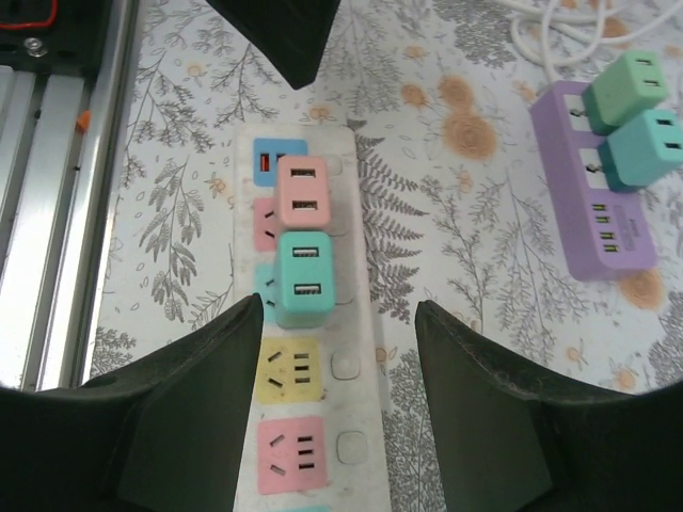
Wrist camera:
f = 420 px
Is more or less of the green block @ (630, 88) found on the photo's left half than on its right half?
less
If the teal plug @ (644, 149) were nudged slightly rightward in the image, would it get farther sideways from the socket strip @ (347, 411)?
yes
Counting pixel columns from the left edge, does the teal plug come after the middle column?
yes
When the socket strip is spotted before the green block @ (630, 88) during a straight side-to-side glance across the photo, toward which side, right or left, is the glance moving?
right
